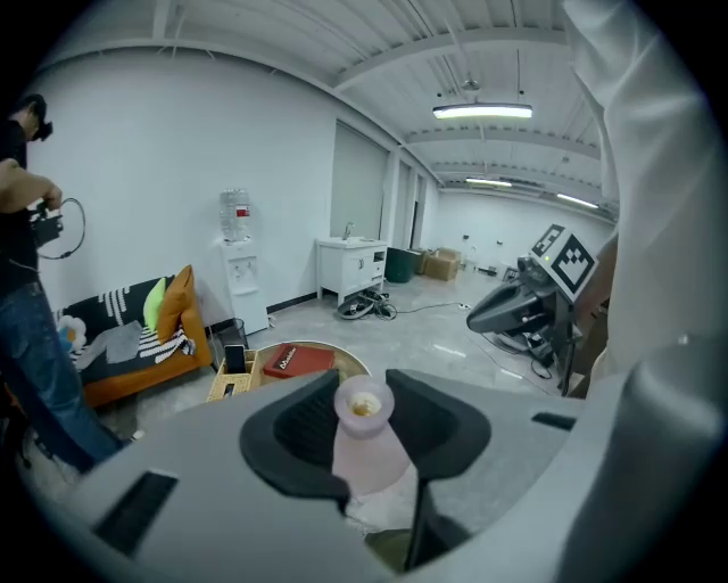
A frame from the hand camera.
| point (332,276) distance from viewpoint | 7.1 feet |
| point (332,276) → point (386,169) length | 9.2 feet |
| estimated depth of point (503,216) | 15.2 feet |
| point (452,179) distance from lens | 16.8 feet |
